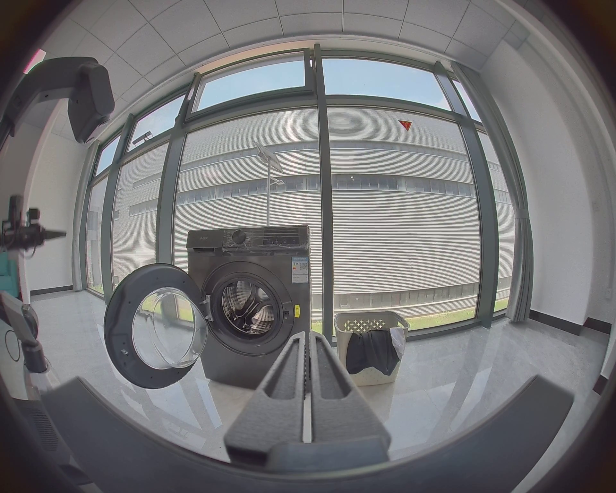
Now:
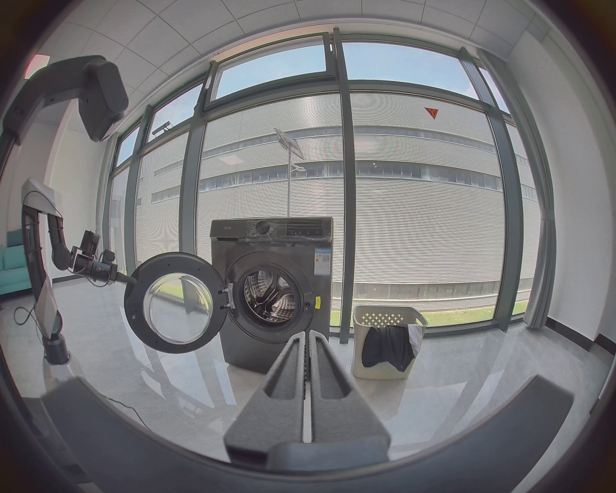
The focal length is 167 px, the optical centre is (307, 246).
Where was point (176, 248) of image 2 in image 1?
[154, 262]
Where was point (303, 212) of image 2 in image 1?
[282, 224]
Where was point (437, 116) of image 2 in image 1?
[411, 129]
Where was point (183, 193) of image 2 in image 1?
[161, 205]
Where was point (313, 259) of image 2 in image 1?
[291, 267]
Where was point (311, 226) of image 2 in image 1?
[287, 235]
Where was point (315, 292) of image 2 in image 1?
[294, 301]
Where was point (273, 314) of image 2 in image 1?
[254, 326]
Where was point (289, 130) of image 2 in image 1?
[269, 144]
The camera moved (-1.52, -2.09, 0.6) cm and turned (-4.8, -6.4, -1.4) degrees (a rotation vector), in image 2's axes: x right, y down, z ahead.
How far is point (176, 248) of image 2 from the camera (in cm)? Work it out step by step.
Match in image 1: (154, 262)
Lens distortion: too large to triangulate
Depth by eye: about 148.1 cm
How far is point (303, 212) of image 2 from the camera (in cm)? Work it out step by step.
Match in image 1: (282, 224)
Lens distortion: small
With the camera's turn undone = (282, 224) rotated by (4.8, 6.4, 1.4) degrees = (301, 209)
Disparity in y = 209 - 212 = -3 px, too small to triangulate
Depth by eye: about 123.2 cm
